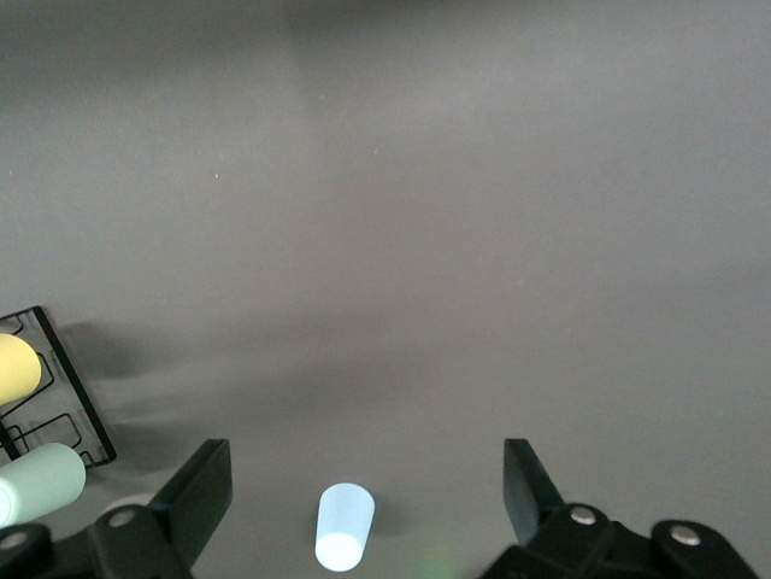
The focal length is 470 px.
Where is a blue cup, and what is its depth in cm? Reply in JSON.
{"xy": [345, 527], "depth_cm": 56.9}
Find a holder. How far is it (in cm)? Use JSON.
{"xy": [72, 399], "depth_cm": 60.9}
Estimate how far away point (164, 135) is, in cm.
52.2
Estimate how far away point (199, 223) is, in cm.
54.7
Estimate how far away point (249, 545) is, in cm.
66.7
